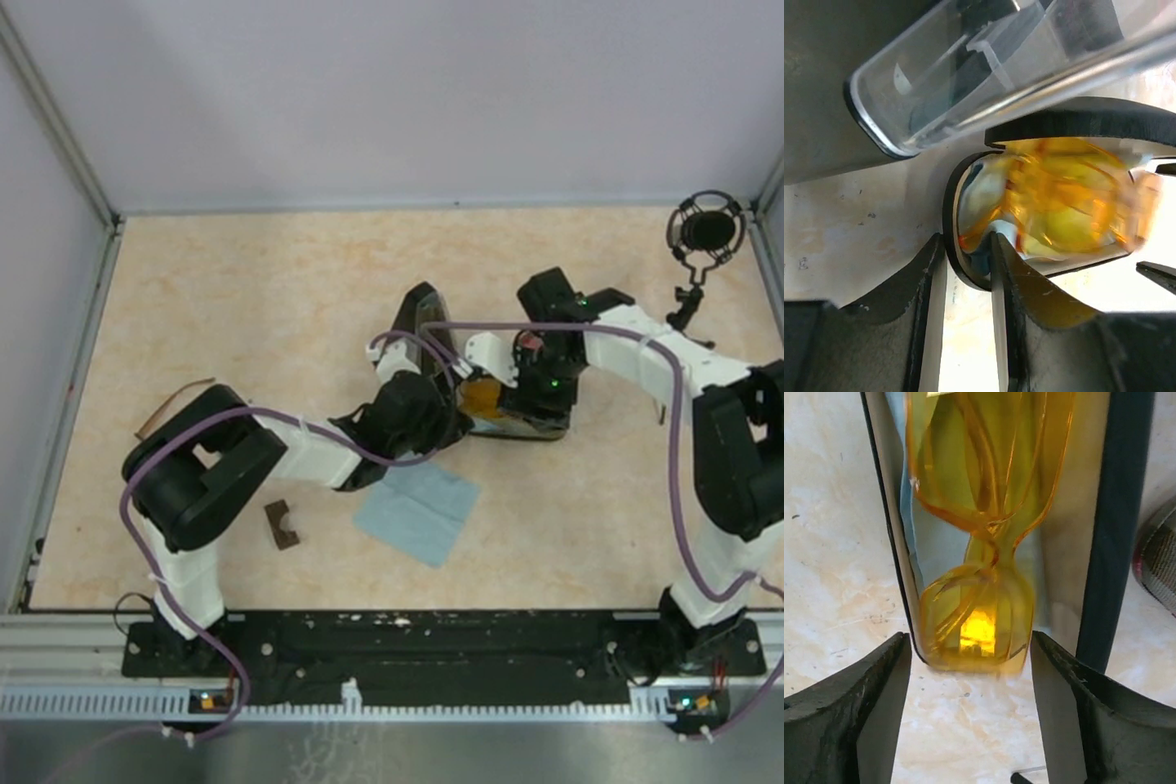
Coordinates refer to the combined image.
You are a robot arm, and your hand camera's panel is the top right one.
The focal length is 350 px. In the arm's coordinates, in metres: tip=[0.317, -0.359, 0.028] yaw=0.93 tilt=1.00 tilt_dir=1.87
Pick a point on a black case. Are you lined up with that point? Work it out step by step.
Black case: pixel (1105, 123)
Spot straight below the gripper: (967, 241)
Error right in the picture ≈ 0.019 m
Error up in the picture ≈ 0.048 m
Picture right, in the arm's axes = (cos(yaw), sin(yaw)) = (cos(0.93), sin(0.93)) = (0.598, 0.802)
Picture up, in the arm's axes = (-sin(yaw), cos(yaw)) = (-0.802, 0.598)
Move = error right × picture right + error up × picture up = 0.019 × (0.598, 0.802) + 0.048 × (-0.802, 0.598) = (-0.027, 0.044) m
New position = tip + move = (0.317, -0.359) + (-0.027, 0.044) = (0.290, -0.315) m
Length of the move = √((-0.027)² + 0.044²) = 0.052 m
Lined up (within 0.02 m)? 0.052 ≥ 0.02, so no
